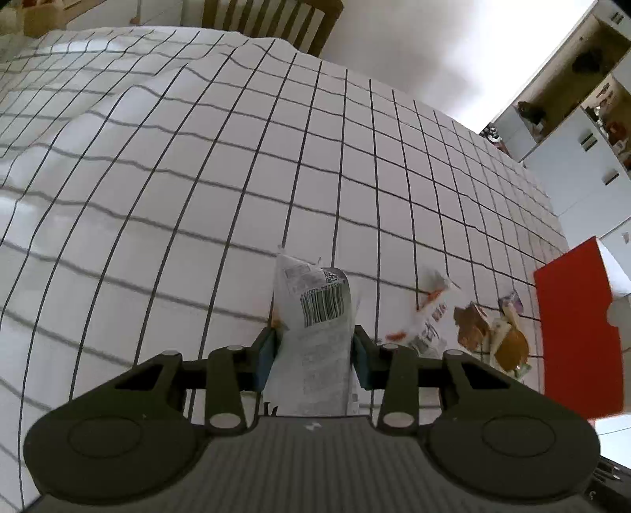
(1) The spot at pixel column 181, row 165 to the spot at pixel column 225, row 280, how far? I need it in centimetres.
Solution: 10.1 cm
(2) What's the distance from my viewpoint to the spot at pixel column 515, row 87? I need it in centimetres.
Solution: 80.2 cm
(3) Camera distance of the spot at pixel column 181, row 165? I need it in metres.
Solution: 0.203 m
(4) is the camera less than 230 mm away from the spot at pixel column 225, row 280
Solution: yes
